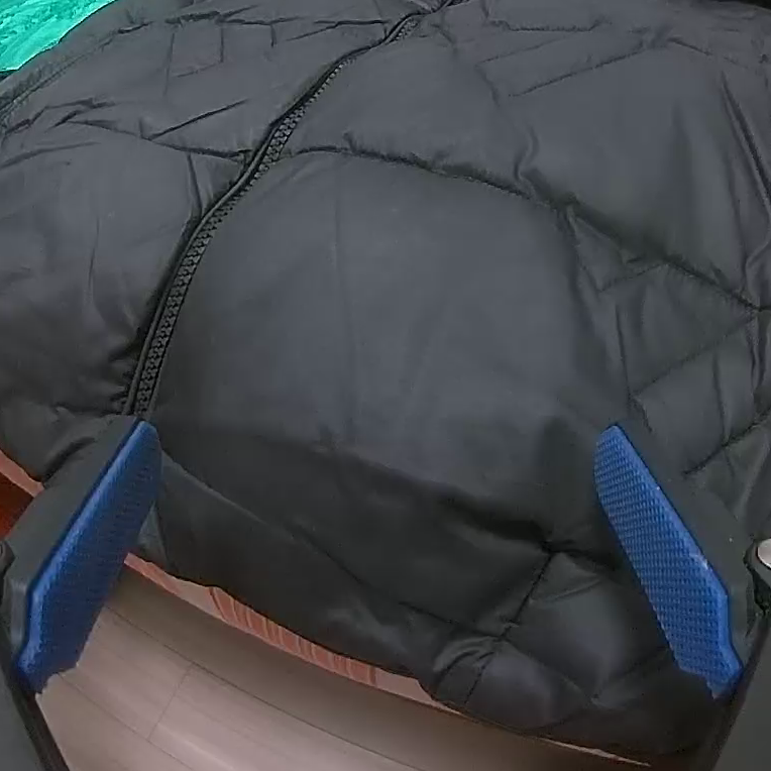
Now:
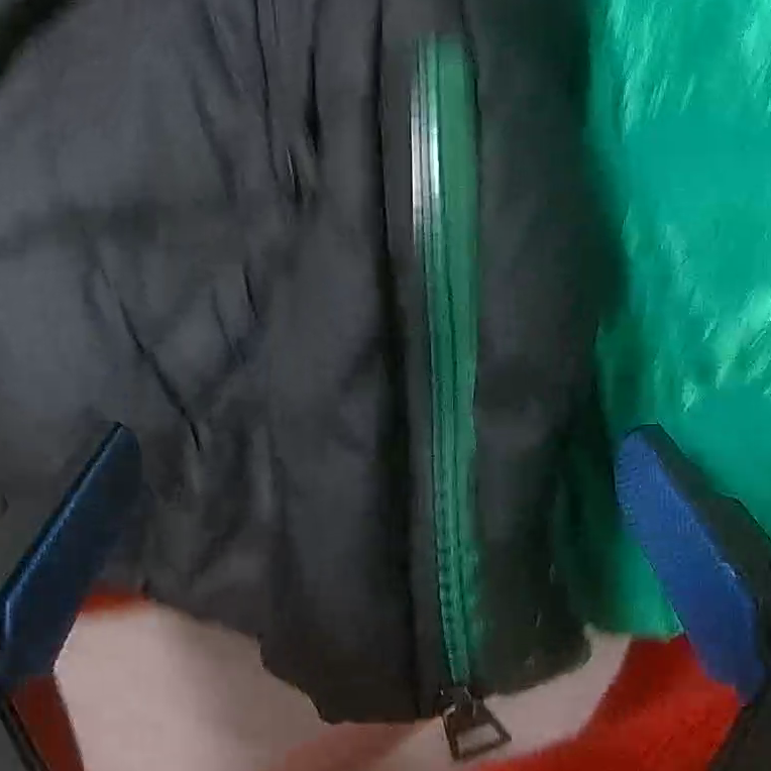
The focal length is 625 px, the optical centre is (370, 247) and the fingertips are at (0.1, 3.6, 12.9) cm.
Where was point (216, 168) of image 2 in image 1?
[737, 248]
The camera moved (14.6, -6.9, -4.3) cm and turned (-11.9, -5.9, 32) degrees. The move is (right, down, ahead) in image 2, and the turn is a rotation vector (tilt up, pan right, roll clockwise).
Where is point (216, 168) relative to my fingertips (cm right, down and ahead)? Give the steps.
Match in image 1: (737, 248)
Lens distortion: too large to triangulate
Depth ≈ 18.4 cm
Right of the camera ≈ -4.7 cm
Down from the camera ≈ -2.4 cm
From the fingertips = (right, down, depth) - fingertips = (-4.7, -2.4, 18.4) - (0.1, 3.6, 12.9) = (-4.8, -6.0, 5.5) cm
Would closing now pinch that exact spot? no
